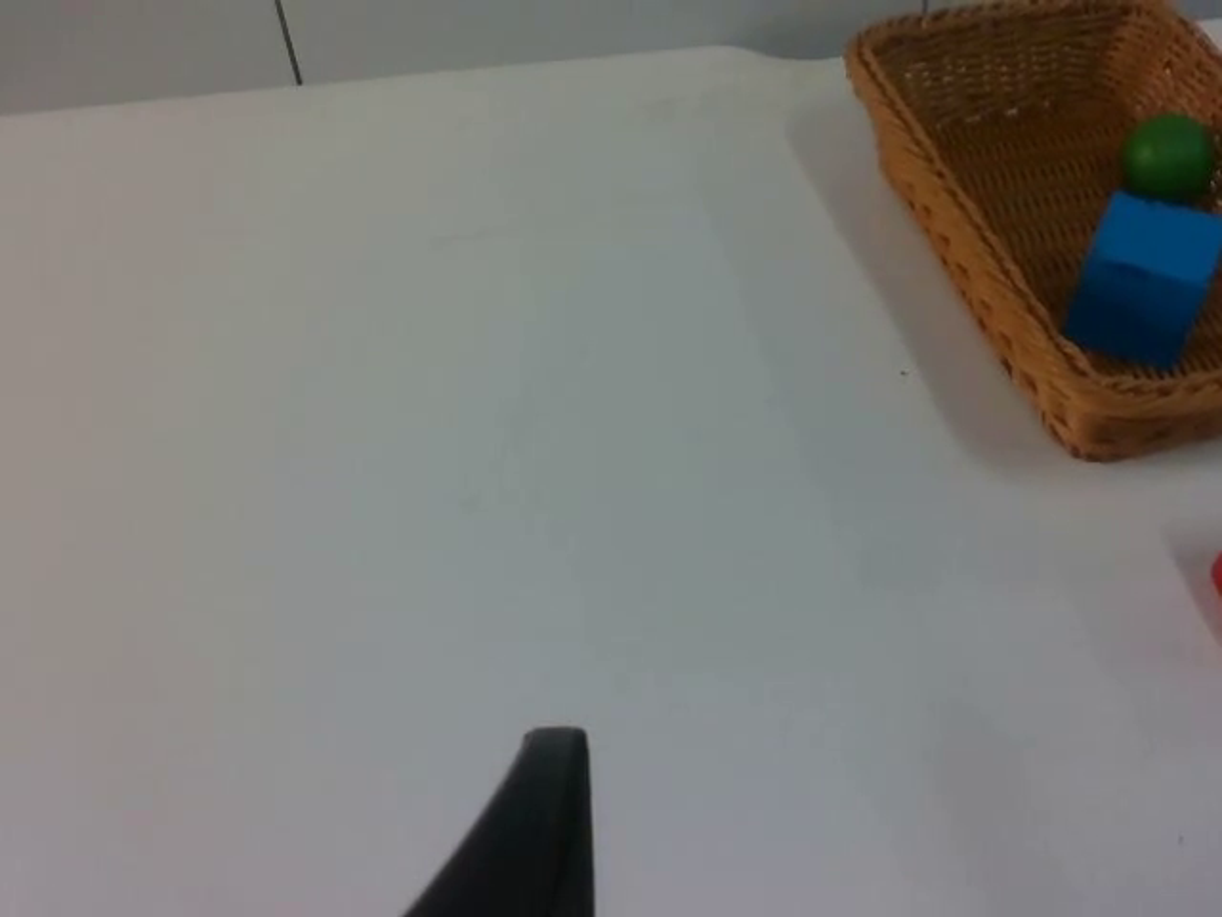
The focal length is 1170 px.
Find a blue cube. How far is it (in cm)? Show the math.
Position in the image: (1152, 258)
Opposite edges: (1119, 356), (1171, 204)
Apparent size = √((1171 - 1119)² + (356 - 204)²) = 161 px
Physical size ≈ 6.9 cm
Distance = focal length × physical size / apparent size = 1170 × 6.9 / 161 = 50.1 cm
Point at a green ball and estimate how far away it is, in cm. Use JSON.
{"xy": [1169, 148], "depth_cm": 58.2}
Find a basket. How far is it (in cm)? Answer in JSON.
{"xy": [1003, 106], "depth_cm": 66.4}
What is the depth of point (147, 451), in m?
0.54
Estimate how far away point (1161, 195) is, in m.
0.59
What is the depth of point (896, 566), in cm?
48.3
